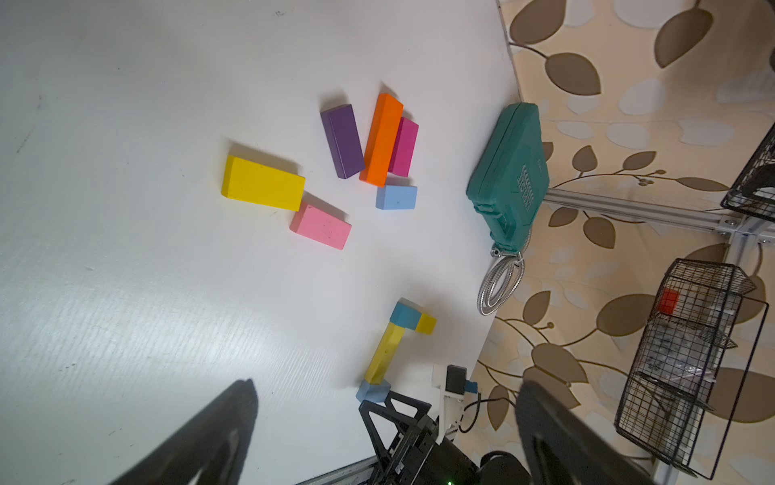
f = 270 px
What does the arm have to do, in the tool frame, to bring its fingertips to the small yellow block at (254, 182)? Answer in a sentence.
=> Measured from the fingertips in the end effector's frame, the small yellow block at (254, 182) lies 104 mm left, 30 mm up and 147 mm forward.
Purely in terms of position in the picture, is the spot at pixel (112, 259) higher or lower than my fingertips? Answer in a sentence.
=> In the picture, the spot at pixel (112, 259) appears higher than the fingertips.
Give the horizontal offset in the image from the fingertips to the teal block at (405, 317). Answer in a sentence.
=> The side offset from the fingertips to the teal block at (405, 317) works out to 28 mm right.
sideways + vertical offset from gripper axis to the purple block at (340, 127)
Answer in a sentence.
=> In the gripper frame, pointing the fingers straight at the purple block at (340, 127) calls for a shift of 44 mm left and 63 mm up.
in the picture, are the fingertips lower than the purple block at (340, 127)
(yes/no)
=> Yes.
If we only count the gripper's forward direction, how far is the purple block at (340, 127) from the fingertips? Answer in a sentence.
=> The axial distance from the jaws to the purple block at (340, 127) is 210 mm.
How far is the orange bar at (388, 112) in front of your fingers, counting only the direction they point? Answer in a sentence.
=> Measured along the approach axis, the fingertips are short of the orange bar at (388, 112) by 255 mm.
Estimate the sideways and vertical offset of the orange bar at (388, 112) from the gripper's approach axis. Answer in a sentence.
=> Aligning the claw with the orange bar at (388, 112) in gripper coordinates takes 2 mm right and 73 mm up.
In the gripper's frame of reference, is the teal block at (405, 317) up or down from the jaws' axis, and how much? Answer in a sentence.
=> For the arm to point straight at the teal block at (405, 317), its up/down shift in gripper coordinates is 197 mm down.
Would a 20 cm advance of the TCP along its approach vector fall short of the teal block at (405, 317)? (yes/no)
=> yes
